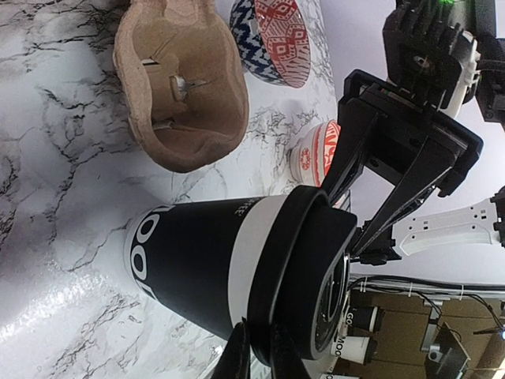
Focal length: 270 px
<question>The gripper must shift which way to line up with the brown cardboard cup carrier near x=177, y=63, left or right?</question>
<answer>Looks like left.</answer>
<question>How far to go forward till I'm level with the brown cardboard cup carrier near x=177, y=63?</question>
<answer>Looks like 14.2 centimetres.</answer>
<question>What is the up/down distance the TCP must travel in the tool frame to align with the brown cardboard cup carrier near x=177, y=63?</question>
<answer>10.3 centimetres up in the tool frame.</answer>
